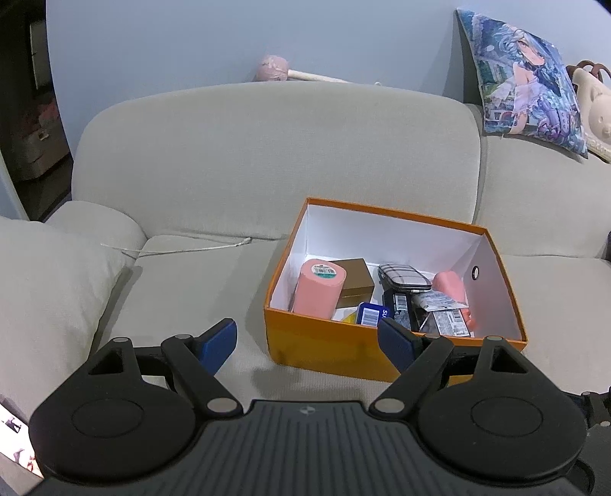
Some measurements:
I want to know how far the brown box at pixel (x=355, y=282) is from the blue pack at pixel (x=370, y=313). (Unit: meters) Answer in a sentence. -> The distance of the brown box at pixel (x=355, y=282) from the blue pack at pixel (x=370, y=313) is about 0.058 m.
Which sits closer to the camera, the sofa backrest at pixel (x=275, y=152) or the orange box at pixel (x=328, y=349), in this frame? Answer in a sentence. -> In this photo, of the sofa backrest at pixel (x=275, y=152) and the orange box at pixel (x=328, y=349), the one closer to the camera is the orange box.
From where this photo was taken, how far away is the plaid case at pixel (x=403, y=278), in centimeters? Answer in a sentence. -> From where the picture was taken, the plaid case at pixel (x=403, y=278) is about 38.6 cm away.
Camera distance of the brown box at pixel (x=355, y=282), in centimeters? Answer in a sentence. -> Looking through the camera, the brown box at pixel (x=355, y=282) is about 38.0 cm away.
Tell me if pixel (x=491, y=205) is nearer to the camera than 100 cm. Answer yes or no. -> yes
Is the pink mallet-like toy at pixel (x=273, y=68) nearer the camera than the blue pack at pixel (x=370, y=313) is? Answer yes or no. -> no
